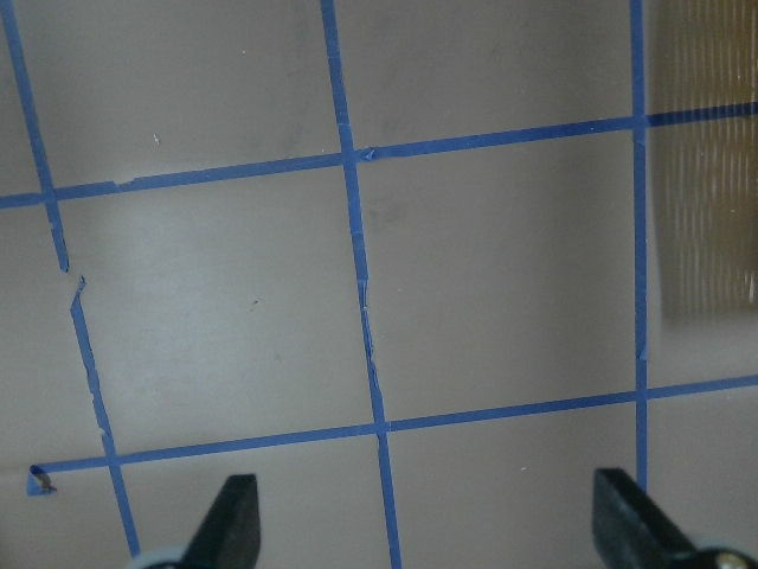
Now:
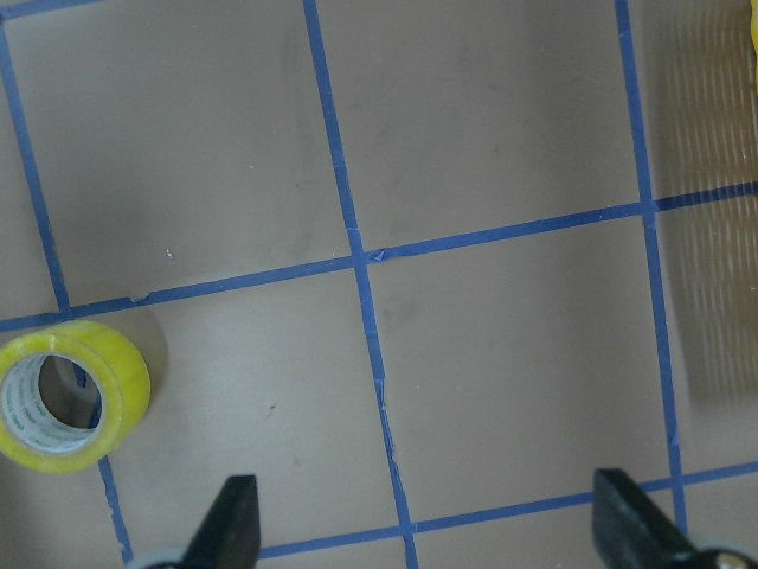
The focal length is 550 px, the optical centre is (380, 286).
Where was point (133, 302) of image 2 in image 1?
[117, 187]
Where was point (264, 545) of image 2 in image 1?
[243, 437]
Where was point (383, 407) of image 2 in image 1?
[364, 307]
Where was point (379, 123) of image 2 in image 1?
[377, 15]
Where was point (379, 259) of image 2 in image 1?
[369, 157]
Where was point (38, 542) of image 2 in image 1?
[18, 423]
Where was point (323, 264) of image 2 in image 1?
[313, 160]
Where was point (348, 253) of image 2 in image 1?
[338, 149]
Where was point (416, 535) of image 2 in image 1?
[389, 433]
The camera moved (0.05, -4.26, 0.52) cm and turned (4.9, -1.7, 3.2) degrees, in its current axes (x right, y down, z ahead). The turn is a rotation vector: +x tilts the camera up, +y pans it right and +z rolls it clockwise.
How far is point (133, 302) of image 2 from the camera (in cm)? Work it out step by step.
Same point in image 1: (117, 187)
Lens distortion: small
With the camera's turn undone = (117, 187) rotated by (-4.9, 1.7, -3.2) degrees = (136, 250)
Disparity in y = 250 - 302 = -52 px
Pixels from centre = 250 - 286 = -36 px
Depth = (focal length * move down - pixels from centre * move ahead) / disparity = (550 * (-4.26) - (-36) * 0.52) / (-52) = (-2343 - (-18.72)) / (-52) = -2324.28 / (-52) = 44.7 cm
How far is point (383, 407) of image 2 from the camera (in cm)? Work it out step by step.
Same point in image 1: (364, 307)
Lens distortion: small
With the camera's turn undone = (364, 307) rotated by (-4.9, 1.7, -3.2) degrees = (383, 355)
Disparity in y = 355 - 407 = -52 px
Pixels from centre = 355 - 286 = 69 px
Depth = (focal length * move down - pixels from centre * move ahead) / disparity = (550 * (-4.26) - 69 * 0.52) / (-52) = (-2343 - 35.88) / (-52) = -2378.88 / (-52) = 45.7 cm
